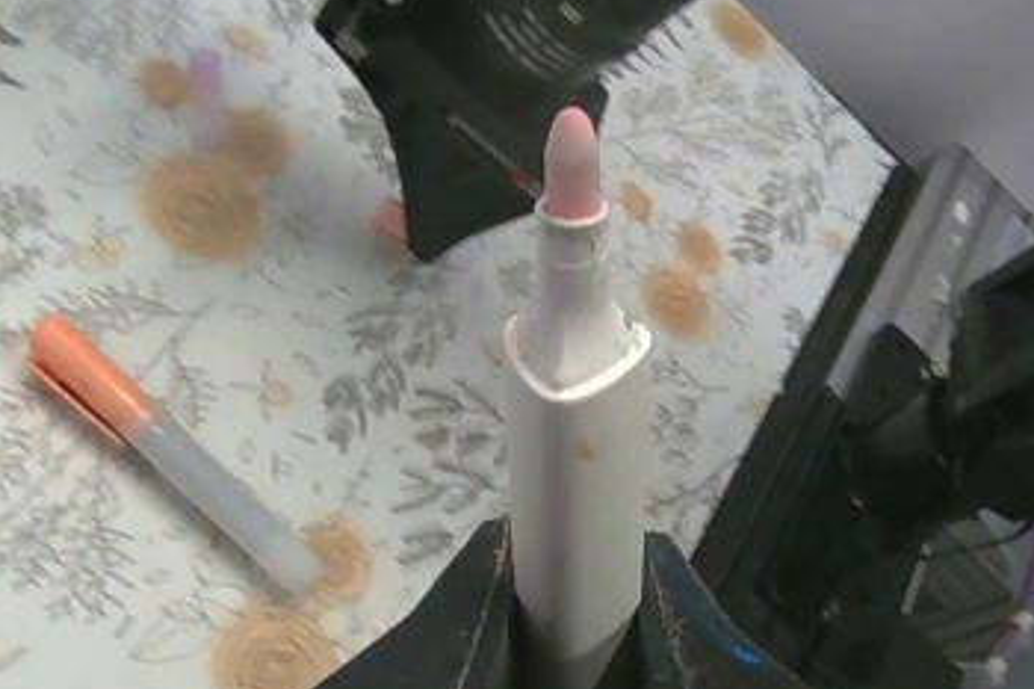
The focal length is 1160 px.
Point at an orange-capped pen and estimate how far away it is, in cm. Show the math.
Position in the image: (63, 356)
Edges: (32, 331), (317, 575)
Span in the image = sqrt((317 - 32)^2 + (575 - 331)^2) = 375 px
Actual span ≈ 11.6 cm
Distance = focal length * actual span / span in the image = 1160 * 11.6 / 375 = 35.9 cm
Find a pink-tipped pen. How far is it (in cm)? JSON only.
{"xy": [574, 196], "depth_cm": 8.3}
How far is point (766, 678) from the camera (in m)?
0.09
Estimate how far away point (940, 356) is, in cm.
65.0
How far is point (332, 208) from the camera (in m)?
0.46
